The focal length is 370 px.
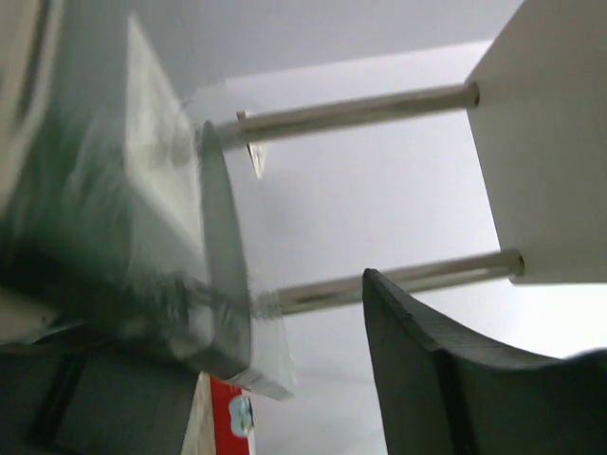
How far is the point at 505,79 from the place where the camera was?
296 millimetres

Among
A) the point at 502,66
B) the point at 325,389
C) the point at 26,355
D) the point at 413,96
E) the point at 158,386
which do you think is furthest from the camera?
the point at 325,389

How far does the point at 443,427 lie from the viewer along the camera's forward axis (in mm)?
64

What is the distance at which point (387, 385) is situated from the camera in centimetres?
10.2

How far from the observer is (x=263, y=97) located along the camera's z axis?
65.4 cm

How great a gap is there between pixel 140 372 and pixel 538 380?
7.6 cm

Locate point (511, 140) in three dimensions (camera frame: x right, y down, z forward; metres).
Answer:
(0.171, -0.073, 0.301)

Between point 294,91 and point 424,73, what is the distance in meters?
0.234

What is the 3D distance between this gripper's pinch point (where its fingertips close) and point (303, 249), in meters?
0.484

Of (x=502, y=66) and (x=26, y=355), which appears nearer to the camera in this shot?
(x=26, y=355)

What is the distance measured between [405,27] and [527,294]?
0.498 metres

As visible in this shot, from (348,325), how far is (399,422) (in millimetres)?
552

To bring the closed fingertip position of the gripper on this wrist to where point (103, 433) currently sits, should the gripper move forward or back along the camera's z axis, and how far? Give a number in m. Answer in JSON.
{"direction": "back", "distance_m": 0.079}

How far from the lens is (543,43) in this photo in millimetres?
248

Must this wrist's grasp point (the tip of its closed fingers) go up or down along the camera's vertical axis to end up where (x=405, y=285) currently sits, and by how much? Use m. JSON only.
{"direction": "down", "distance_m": 0.029}

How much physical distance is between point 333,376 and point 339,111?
1.485 feet

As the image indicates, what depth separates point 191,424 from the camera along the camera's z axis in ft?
1.320

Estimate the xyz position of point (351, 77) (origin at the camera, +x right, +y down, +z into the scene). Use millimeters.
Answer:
(87, -271, 657)

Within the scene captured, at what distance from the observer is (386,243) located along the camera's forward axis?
0.635 metres

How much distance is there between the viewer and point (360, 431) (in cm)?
61.7

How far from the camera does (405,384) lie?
85 millimetres

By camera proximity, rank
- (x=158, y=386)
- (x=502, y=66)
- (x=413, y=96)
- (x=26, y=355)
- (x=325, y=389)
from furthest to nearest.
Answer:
(x=325, y=389) > (x=413, y=96) > (x=502, y=66) > (x=158, y=386) > (x=26, y=355)

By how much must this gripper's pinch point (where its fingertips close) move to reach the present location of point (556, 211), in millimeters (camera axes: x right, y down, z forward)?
(187, -31, 113)

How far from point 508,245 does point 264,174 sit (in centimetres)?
41.5

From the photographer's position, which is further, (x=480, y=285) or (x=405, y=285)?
(x=480, y=285)

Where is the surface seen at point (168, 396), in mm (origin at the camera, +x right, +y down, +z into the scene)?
(-36, 45, 98)

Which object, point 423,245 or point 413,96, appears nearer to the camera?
point 413,96
